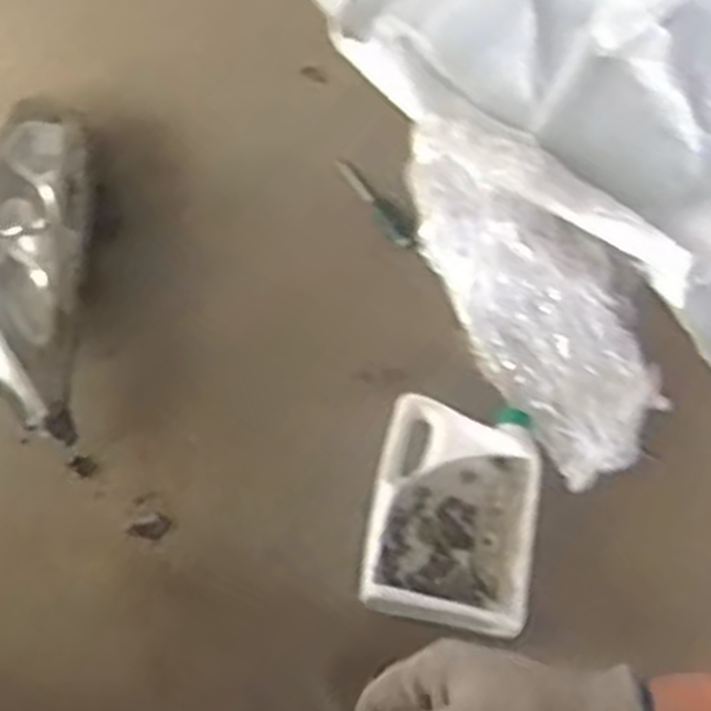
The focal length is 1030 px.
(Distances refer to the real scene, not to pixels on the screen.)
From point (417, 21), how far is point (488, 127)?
266 mm

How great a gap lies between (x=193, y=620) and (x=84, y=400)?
34.6cm

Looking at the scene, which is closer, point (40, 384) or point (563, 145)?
point (40, 384)

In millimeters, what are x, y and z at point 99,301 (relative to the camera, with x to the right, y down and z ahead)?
(-375, -79, 1485)

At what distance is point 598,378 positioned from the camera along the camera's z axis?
1474mm

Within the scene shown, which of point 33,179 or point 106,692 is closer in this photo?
point 106,692

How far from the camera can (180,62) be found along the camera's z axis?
181.0 cm

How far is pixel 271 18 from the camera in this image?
1.777m

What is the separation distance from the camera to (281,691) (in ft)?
4.341

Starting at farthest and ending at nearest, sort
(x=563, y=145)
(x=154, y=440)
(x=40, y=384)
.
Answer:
(x=563, y=145), (x=154, y=440), (x=40, y=384)

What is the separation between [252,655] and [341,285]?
57.5 centimetres

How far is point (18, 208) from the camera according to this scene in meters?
1.476

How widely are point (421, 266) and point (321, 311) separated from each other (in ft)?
0.560

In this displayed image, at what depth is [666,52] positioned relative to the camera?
69.12 inches

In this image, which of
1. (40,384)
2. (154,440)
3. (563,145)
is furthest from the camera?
(563,145)

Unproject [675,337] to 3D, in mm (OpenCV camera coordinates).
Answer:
(475, -28, 1552)

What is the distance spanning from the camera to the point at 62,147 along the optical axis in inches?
59.39

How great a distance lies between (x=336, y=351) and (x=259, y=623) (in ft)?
1.399

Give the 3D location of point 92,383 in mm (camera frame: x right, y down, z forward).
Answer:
(-379, 39, 1465)

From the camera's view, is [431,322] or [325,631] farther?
[431,322]

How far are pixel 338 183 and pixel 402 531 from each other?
57.4 cm

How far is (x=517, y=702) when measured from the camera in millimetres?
476

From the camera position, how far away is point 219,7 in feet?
6.006
